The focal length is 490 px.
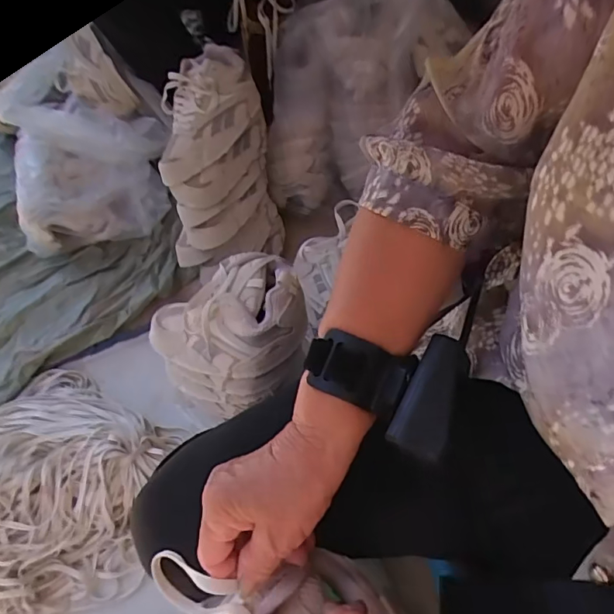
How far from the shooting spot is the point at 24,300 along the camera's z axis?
3.206 feet

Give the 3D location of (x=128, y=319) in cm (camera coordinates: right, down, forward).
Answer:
(-34.0, 2.3, 92.4)

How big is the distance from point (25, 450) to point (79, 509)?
0.123 metres

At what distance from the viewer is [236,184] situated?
81.9cm

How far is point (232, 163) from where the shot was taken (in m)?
0.799

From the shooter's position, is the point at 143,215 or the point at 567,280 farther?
the point at 143,215

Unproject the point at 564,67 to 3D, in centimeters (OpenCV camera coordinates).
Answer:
(11.2, -10.4, 21.1)

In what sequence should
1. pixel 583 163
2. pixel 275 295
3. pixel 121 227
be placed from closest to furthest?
pixel 583 163
pixel 275 295
pixel 121 227

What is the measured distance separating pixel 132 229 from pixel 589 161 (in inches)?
37.10

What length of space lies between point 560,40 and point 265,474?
0.843 feet

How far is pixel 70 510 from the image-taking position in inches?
27.82

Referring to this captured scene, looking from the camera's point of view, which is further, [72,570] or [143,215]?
[143,215]

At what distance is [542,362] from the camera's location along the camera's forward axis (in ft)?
0.700

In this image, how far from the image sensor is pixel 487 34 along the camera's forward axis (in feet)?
0.797

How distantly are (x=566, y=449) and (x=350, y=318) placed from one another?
12.4 cm

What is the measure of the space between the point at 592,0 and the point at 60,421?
2.678 ft

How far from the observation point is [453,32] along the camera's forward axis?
91.1cm

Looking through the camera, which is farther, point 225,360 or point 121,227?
point 121,227

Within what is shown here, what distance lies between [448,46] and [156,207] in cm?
64.9

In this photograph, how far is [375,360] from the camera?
0.910 ft

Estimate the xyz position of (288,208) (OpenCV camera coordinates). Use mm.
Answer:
(-37, -197, 976)

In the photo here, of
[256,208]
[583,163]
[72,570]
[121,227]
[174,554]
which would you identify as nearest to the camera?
[583,163]

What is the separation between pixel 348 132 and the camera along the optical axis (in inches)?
35.73
